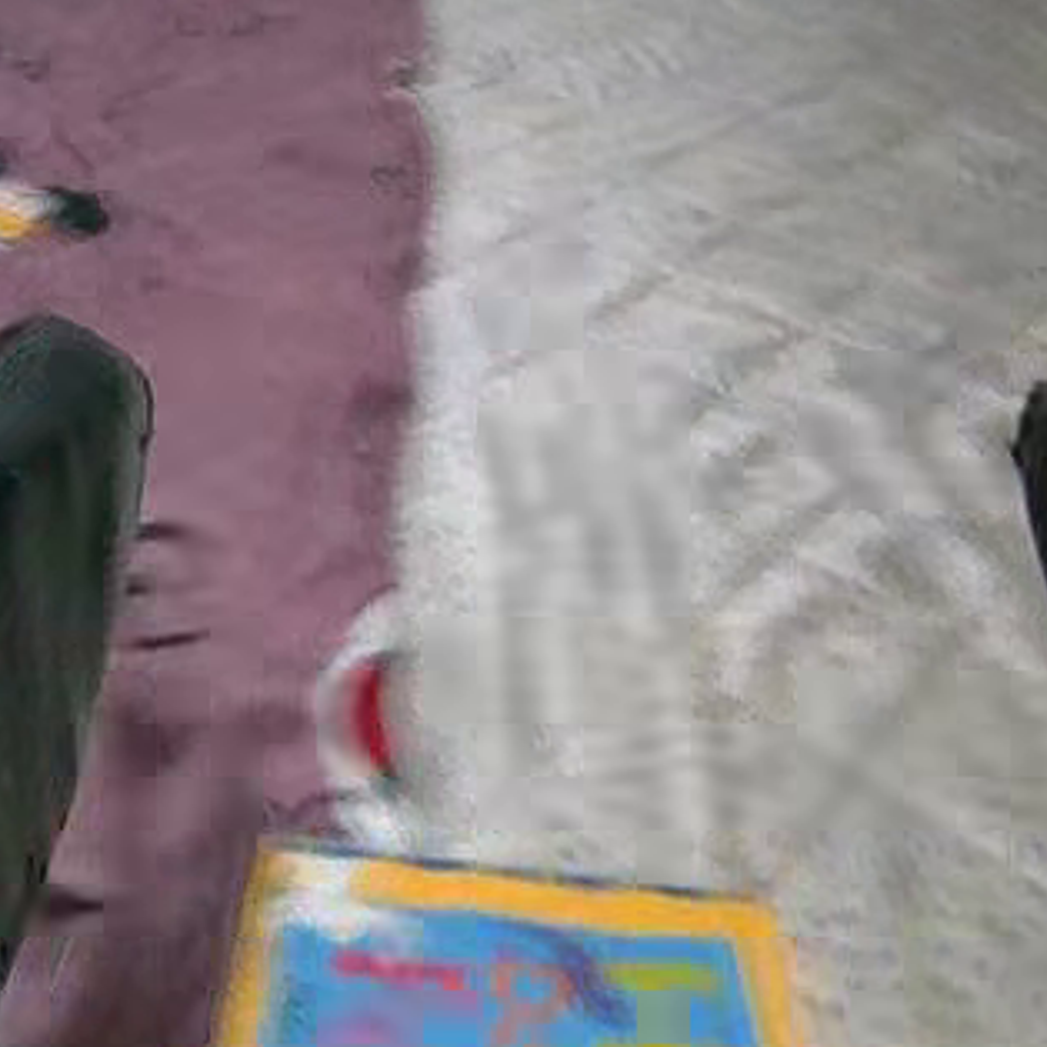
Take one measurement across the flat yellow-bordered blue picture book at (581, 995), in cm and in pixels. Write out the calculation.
Real span: about 18.2 cm
Edge pixels: (225, 995), (795, 995)
Span in pixels = 795 - 225 = 570 px
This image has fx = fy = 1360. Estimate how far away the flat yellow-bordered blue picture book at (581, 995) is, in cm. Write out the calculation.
Depth = focal length * real span / span in pixels = 1360 * 18.2 / 570 = 43.4 cm
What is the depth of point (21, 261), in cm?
75.4
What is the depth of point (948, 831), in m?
0.510
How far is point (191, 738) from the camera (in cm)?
40.8
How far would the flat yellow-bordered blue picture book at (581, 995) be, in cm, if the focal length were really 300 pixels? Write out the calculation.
Depth = focal length * real span / span in pixels = 300 * 18.2 / 570 = 9.6 cm
